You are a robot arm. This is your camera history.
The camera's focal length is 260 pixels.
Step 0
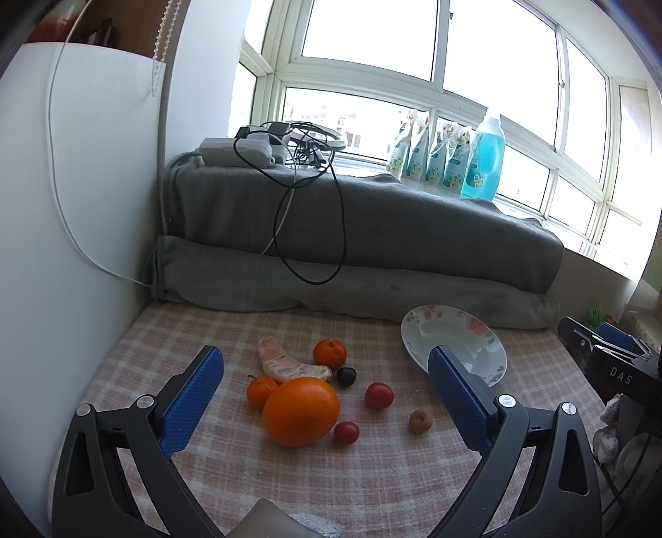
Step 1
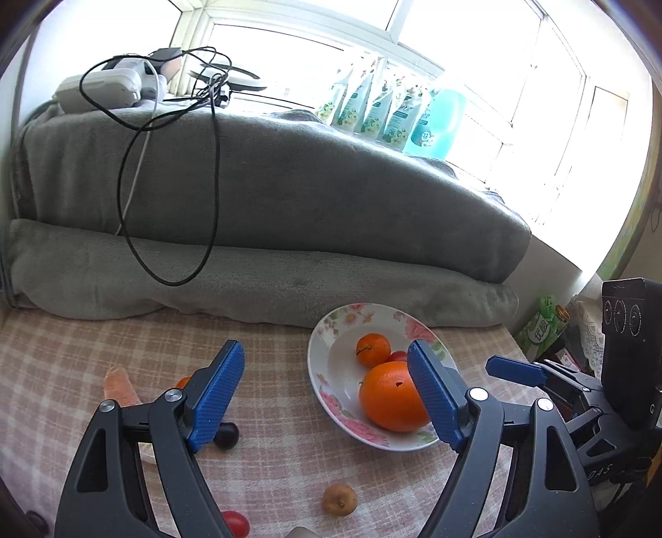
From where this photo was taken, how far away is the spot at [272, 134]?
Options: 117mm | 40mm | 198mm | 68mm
198mm

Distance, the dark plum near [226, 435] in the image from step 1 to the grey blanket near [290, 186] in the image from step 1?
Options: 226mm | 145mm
226mm

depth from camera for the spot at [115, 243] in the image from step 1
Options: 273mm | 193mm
193mm

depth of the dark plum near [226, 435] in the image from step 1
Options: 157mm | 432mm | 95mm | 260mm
157mm

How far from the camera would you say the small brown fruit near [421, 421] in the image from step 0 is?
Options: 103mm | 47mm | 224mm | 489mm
224mm

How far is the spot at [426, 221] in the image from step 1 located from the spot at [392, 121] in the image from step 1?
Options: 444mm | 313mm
444mm

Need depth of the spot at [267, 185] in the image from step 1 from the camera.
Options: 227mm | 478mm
227mm

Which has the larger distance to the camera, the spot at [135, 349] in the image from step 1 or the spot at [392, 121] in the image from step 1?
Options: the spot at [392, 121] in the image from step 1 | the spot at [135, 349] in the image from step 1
the spot at [392, 121] in the image from step 1

